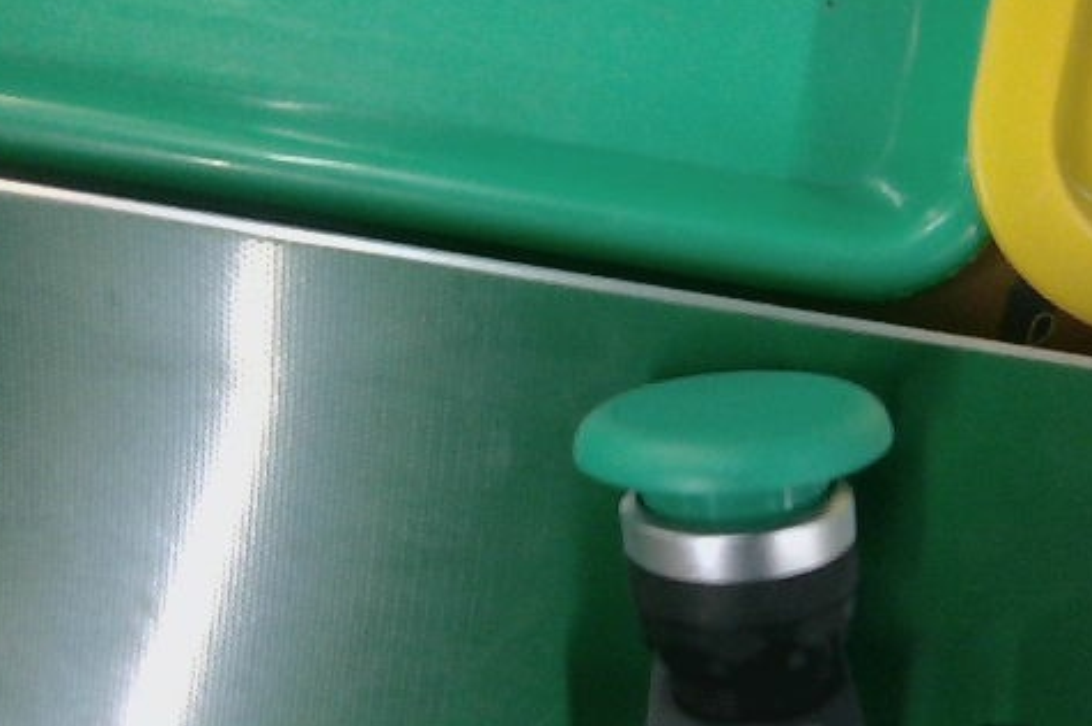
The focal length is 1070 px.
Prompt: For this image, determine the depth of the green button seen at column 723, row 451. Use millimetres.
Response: approx. 134 millimetres

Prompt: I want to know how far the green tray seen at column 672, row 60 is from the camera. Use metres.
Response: approx. 0.212 metres

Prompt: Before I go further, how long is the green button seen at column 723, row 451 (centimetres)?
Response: approx. 4.1 centimetres

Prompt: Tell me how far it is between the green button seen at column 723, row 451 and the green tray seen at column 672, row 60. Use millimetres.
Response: approx. 107 millimetres

